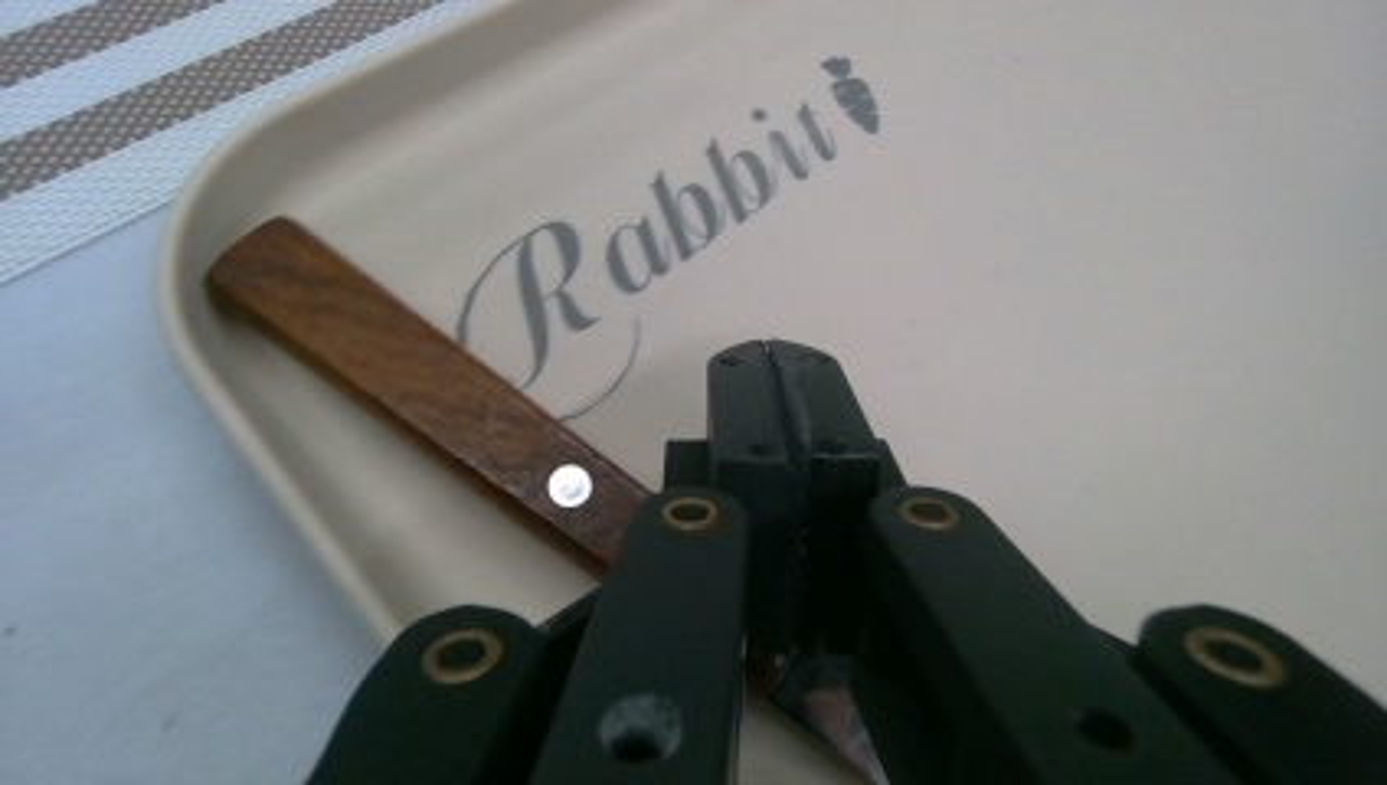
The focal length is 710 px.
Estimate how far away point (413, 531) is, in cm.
10.3
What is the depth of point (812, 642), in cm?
8.2
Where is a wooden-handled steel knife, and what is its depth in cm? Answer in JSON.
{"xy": [430, 387], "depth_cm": 10.3}
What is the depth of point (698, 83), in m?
0.141
